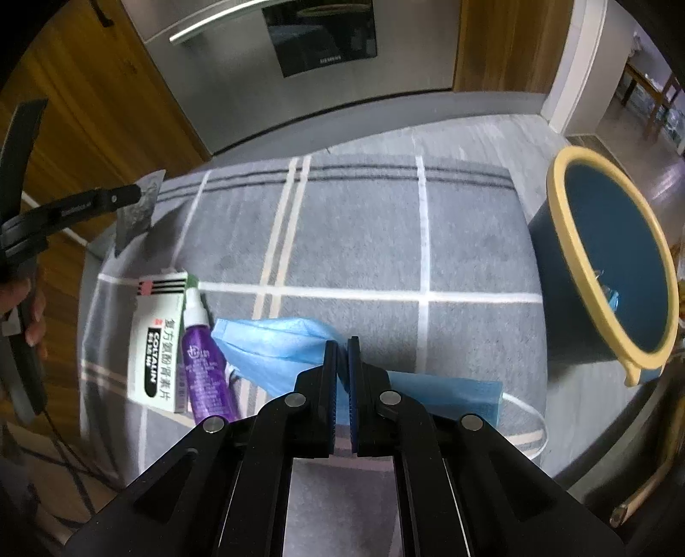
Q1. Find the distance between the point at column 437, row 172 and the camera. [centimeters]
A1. Around 22.9 cm

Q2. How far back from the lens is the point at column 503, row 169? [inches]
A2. Around 8.8 in

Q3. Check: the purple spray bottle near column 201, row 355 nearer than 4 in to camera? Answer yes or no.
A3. No

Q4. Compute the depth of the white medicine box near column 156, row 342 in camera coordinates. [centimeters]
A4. Around 18.8 cm

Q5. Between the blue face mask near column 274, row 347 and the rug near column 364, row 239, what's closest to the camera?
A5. The blue face mask

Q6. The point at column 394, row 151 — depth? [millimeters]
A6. Around 555 mm

